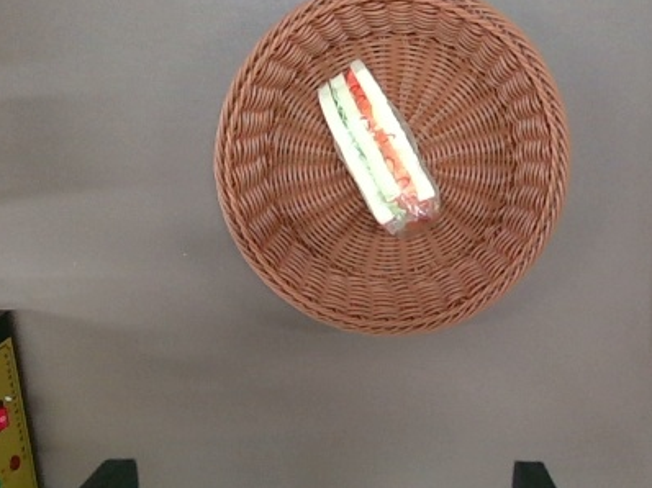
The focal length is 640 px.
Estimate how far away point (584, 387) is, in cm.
64.7
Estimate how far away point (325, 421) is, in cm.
64.8
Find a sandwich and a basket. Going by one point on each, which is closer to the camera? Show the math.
Sandwich: at (377, 149), depth: about 47.8 cm
Basket: at (277, 228), depth: about 57.1 cm
Compare the depths: 47.8 < 57.1
Closer to the camera: sandwich
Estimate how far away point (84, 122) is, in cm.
56.1
